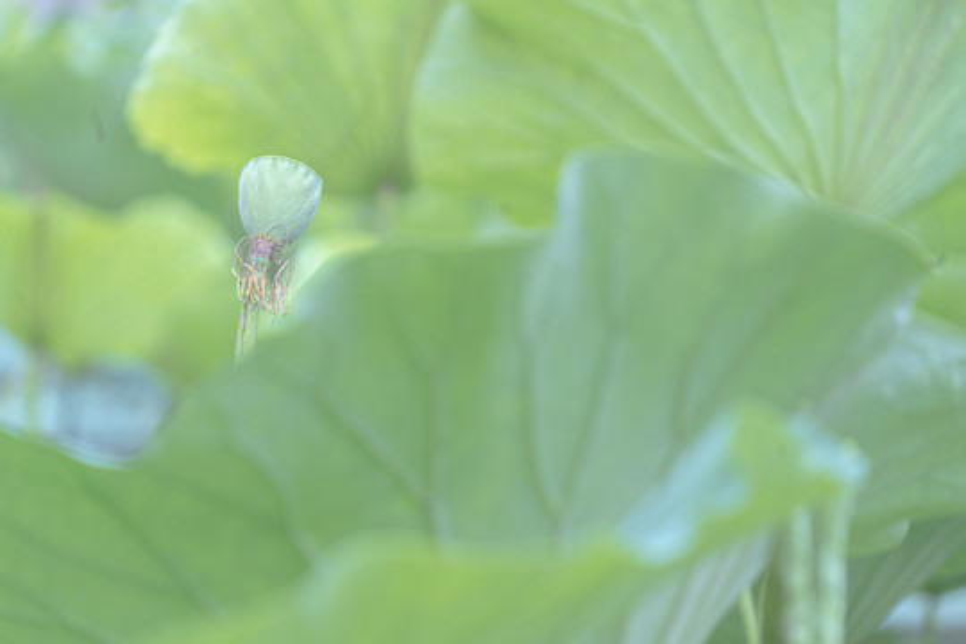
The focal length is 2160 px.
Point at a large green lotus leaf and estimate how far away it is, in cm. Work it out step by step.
Pixel: (569, 349)
Endpoints: (258, 446), (907, 253)
Apparent size = sqrt((907 - 258)^2 + (446 - 253)^2) = 677 px
Real size: about 42.5 cm
Distance = focal length * real size / apparent size = 2160 * 42.5 / 677 = 135.6 cm
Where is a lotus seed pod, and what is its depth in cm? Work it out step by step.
Pixel: (278, 197)
Endpoints: (267, 156), (288, 242)
Apparent size = sqrt((288 - 267)^2 + (242 - 156)^2) = 89 px
Real size: about 5.9 cm
Distance = focal length * real size / apparent size = 2160 * 5.9 / 89 = 143.2 cm
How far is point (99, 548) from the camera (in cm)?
136.6
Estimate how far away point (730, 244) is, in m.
1.365
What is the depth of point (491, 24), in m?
2.126
